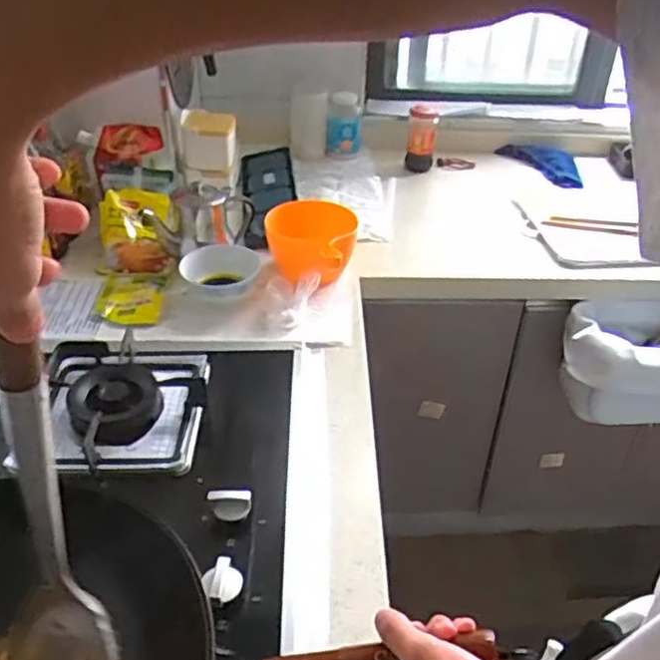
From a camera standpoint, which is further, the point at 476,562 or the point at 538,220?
the point at 476,562

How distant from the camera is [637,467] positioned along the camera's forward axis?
1508mm

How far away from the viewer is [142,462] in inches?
31.29

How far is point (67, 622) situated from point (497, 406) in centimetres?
107.3

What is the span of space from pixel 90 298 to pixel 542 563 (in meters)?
1.291

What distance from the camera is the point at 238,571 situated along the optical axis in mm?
661

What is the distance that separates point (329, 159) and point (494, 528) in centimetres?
99.3

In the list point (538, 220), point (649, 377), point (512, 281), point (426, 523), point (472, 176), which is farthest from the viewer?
point (426, 523)

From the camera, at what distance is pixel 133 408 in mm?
827

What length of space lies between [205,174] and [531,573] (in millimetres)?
1261

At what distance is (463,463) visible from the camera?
1.514 metres

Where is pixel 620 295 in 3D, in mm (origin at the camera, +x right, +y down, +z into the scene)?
(525, -62, 1203)

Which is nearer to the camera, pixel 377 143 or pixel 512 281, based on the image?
pixel 512 281

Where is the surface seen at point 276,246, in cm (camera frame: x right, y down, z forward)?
(-8.5, -13.4, 109.3)

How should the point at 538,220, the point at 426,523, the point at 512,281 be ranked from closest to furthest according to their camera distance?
the point at 512,281 → the point at 538,220 → the point at 426,523

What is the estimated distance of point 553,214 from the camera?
4.331 feet

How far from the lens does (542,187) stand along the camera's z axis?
58.39 inches

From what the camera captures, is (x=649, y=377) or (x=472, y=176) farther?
(x=472, y=176)

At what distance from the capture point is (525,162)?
1.571 metres

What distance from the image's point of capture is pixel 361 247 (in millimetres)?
1266

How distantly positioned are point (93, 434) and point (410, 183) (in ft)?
3.082

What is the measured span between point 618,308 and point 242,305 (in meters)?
0.677

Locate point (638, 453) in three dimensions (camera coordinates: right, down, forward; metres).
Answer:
(0.692, 0.276, 1.487)
